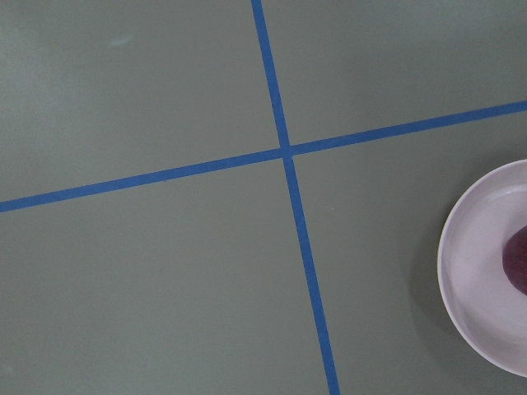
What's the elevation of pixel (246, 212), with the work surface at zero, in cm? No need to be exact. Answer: 0 centimeters
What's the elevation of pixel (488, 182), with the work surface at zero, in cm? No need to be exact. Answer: 2 centimeters
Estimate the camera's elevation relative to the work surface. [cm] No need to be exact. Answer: 37 centimeters
